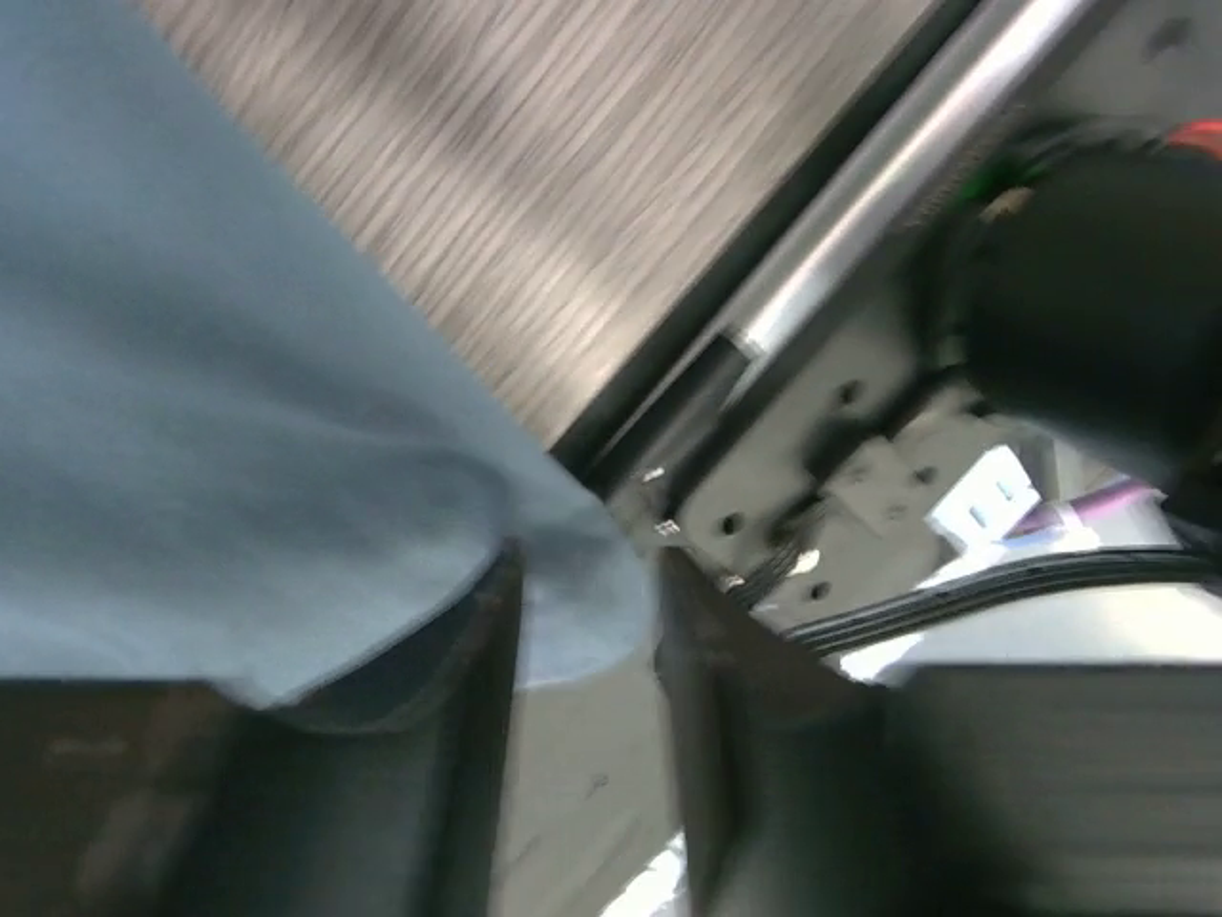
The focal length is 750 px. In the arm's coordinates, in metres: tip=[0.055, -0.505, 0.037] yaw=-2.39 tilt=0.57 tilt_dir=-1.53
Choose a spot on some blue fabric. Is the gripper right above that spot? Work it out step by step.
Blue fabric: pixel (260, 472)
Where the gripper would land: (567, 516)
Error right in the image ≈ -0.057 m
Error up in the image ≈ 0.021 m
Image right, in the arm's axes = (cos(yaw), sin(yaw)) = (cos(-2.39), sin(-2.39)) = (-0.731, -0.683)
Image up, in the arm's axes = (-sin(yaw), cos(yaw)) = (0.683, -0.731)
Move = error right · image right + error up · image up = -0.057 · (-0.731, -0.683) + 0.021 · (0.683, -0.731) = (0.056, 0.024) m
Goal = tip + move = (0.055, -0.505) + (0.056, 0.024) = (0.111, -0.481) m
Distance to move = √(0.056² + 0.024²) = 0.061 m
Lined up (within 0.02 m)? 0.061 ≥ 0.02, so no
